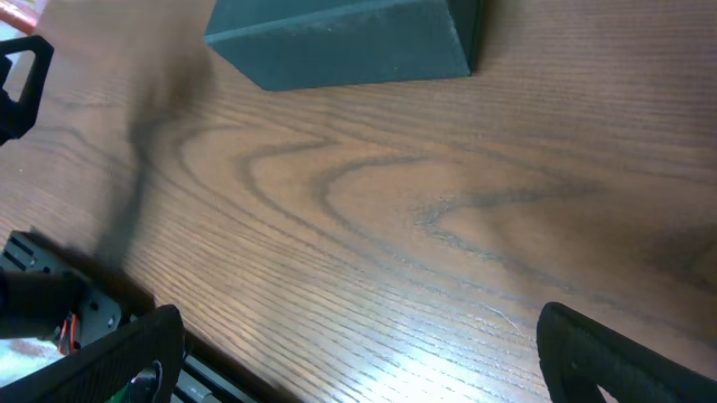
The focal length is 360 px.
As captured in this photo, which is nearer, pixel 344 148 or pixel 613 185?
pixel 613 185

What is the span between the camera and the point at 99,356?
0.07 m

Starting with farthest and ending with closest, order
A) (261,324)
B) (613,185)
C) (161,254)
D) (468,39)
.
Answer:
(161,254), (261,324), (468,39), (613,185)

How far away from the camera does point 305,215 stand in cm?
30.8

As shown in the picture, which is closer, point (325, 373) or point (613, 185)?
point (613, 185)

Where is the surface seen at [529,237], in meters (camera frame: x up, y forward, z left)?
(-0.024, 0.229, -0.110)

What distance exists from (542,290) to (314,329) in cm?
16.2

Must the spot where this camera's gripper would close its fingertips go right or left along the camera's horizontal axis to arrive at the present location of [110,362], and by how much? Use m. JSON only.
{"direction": "left", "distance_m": 0.046}

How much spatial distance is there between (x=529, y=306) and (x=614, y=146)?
11.1cm

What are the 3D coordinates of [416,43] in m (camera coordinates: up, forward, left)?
(0.106, 0.244, -0.041)

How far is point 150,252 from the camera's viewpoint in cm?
38.2

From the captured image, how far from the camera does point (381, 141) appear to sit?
0.965 ft

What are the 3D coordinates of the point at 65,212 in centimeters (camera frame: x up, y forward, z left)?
(-1.6, 48.0, 38.7)

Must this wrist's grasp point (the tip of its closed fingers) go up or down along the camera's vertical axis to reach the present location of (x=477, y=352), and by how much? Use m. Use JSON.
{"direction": "down", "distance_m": 0.060}

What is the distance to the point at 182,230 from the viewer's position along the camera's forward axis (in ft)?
1.21

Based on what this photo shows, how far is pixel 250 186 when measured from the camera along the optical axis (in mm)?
344

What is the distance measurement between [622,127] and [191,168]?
0.38 m

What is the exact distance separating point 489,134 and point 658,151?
9.7 cm

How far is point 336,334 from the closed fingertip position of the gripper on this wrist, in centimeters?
18.5

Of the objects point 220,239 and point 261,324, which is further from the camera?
point 220,239

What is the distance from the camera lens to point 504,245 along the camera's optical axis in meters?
0.23

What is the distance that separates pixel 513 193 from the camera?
24.0 cm

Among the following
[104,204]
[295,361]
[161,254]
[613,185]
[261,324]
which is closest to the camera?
[613,185]

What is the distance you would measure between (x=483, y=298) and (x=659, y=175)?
124 mm

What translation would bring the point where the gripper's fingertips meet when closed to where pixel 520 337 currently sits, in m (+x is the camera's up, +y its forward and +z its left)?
(-0.048, 0.122, -0.099)

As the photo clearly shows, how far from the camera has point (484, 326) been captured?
22.6cm

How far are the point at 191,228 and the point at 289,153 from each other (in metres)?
0.13
